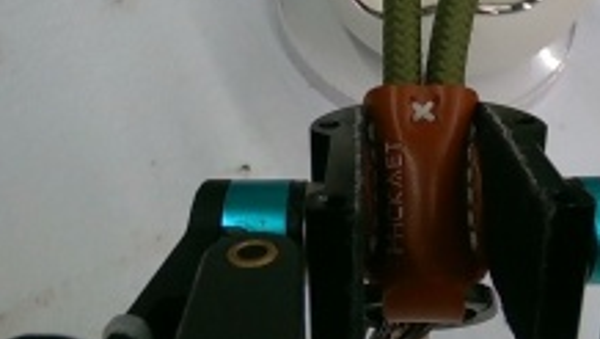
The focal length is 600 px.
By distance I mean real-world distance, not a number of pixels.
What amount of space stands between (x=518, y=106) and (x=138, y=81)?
195 millimetres

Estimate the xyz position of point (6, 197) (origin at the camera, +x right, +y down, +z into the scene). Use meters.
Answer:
(-0.134, 0.012, 0.290)

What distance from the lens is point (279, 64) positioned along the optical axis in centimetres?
31.7

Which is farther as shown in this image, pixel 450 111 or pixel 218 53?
pixel 218 53

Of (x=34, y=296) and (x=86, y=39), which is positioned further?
(x=86, y=39)

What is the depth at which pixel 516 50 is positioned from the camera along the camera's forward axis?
0.246 m

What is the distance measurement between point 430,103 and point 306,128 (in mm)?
199

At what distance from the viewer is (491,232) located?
0.094 m

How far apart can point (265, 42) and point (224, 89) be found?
0.117 feet

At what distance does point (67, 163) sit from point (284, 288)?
0.841 ft

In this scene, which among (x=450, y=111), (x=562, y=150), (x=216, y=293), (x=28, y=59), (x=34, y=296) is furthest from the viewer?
(x=28, y=59)

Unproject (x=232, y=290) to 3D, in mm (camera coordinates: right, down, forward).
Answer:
(-7, 13, 65)

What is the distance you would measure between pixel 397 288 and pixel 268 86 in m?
0.223

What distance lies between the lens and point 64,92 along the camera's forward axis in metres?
0.312

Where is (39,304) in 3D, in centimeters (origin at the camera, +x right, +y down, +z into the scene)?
(-11.0, 5.7, 27.1)

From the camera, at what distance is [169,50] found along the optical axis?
322 mm

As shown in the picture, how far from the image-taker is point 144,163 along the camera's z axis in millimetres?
296

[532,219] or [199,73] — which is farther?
[199,73]

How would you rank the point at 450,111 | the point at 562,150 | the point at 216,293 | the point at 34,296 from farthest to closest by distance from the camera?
the point at 562,150, the point at 34,296, the point at 450,111, the point at 216,293

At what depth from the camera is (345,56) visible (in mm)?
303

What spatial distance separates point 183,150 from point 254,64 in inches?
2.33

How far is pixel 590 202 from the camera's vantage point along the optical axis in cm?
7.3

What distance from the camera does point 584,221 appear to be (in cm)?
7.3
